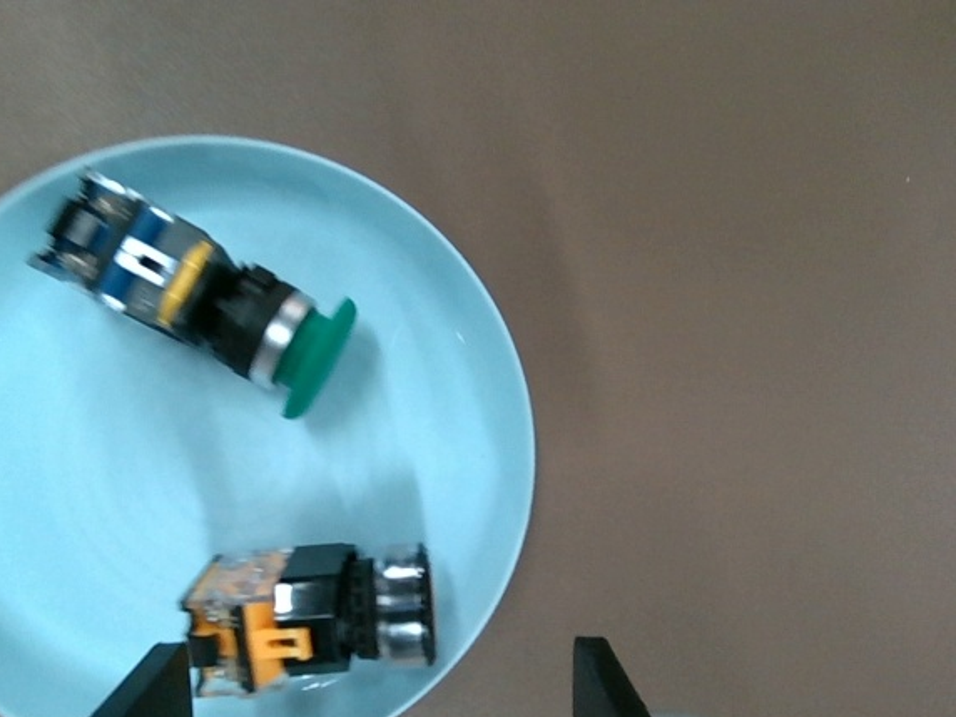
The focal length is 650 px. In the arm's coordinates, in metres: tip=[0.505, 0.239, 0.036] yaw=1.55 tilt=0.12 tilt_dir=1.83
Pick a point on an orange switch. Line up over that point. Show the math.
Orange switch: at (308, 617)
Where the gripper would land: (383, 635)
Gap right in the picture ≈ -0.020 m
Gap up in the picture ≈ 0.008 m
Picture right, in the arm's axes = (cos(yaw), sin(yaw)) = (cos(1.55), sin(1.55)) = (0.021, 1.000)
Picture up, in the arm's axes = (-sin(yaw), cos(yaw)) = (-1.000, 0.021)
Move = gap right * picture right + gap up * picture up = -0.020 * (0.021, 1.000) + 0.008 * (-1.000, 0.021) = (-0.008, -0.020) m
Target = tip + move = (0.505, 0.239) + (-0.008, -0.020) = (0.497, 0.219) m
Distance to move = sqrt((-0.008)^2 + (-0.020)^2) = 0.022 m
Lined up to begin with (within 0.02 m)? 0.022 >= 0.02, so no
